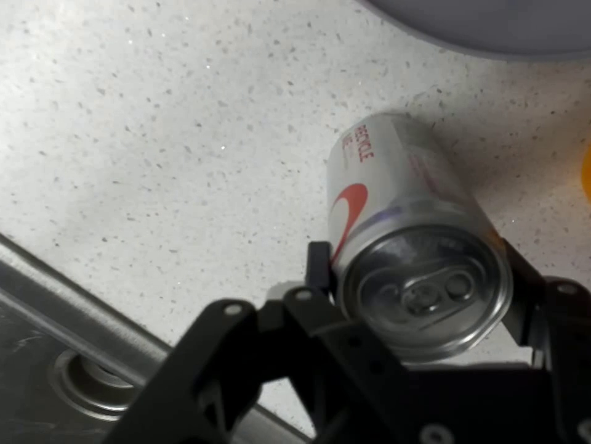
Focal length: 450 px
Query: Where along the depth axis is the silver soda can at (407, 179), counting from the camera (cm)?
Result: It's 15.0cm away.
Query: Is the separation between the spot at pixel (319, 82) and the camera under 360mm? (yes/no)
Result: yes
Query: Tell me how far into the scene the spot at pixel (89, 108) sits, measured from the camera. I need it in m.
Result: Looks like 0.221m.
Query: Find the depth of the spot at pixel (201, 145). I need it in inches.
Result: That's 8.9in.
